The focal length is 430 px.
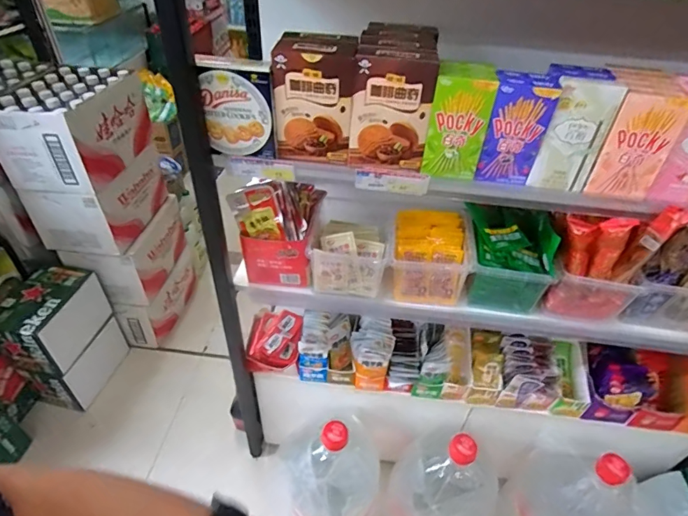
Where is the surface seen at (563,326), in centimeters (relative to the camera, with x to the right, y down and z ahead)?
(45.9, 14.4, 89.2)

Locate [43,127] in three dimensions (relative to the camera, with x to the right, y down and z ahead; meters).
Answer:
(-0.763, -0.331, 1.084)

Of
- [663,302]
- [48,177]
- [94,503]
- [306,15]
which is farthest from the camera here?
[48,177]

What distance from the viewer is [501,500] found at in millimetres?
1196

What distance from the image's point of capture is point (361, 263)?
2.808 ft

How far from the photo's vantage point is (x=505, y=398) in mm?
1018

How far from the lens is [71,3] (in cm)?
200.2

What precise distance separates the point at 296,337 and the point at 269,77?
0.677 meters

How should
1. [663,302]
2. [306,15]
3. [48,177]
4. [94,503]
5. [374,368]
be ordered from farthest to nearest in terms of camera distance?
[48,177], [374,368], [306,15], [663,302], [94,503]

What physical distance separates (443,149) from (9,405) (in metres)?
1.553

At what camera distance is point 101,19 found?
6.987 feet

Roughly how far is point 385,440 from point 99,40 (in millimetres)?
2364

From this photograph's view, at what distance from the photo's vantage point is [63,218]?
4.138 feet

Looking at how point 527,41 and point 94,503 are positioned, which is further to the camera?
point 527,41

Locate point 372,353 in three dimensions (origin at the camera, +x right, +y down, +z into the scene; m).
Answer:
(0.065, 0.219, 0.978)

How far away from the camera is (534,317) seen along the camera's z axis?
874 mm

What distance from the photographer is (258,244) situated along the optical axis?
0.814 meters

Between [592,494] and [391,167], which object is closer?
[391,167]

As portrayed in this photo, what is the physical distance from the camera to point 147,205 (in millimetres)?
1459

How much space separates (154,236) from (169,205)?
0.165 m

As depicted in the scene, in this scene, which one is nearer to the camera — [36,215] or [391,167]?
[391,167]

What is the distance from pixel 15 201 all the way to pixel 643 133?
1.506 m

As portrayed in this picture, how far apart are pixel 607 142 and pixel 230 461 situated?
1.356 m
